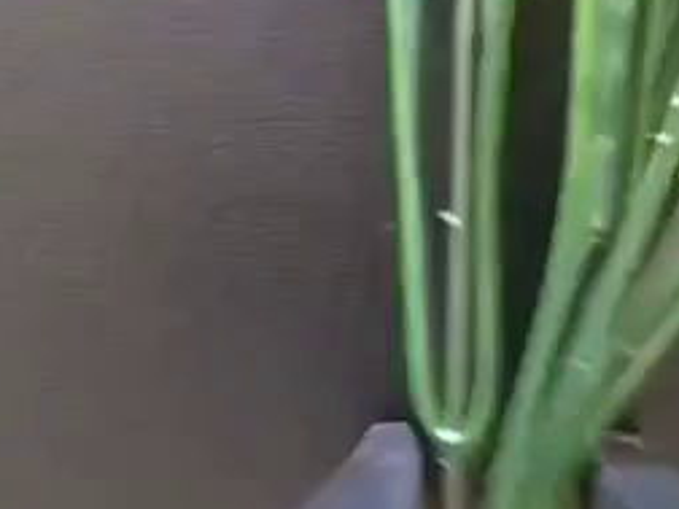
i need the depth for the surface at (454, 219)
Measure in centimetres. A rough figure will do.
About 10 cm.

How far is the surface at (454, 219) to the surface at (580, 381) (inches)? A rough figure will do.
It's about 1 in.

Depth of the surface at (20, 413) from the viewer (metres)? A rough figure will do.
0.13 m.

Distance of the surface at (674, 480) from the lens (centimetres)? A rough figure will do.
Around 8 cm.

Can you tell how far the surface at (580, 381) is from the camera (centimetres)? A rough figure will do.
9 cm or so.

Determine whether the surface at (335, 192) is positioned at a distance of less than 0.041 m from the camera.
No.

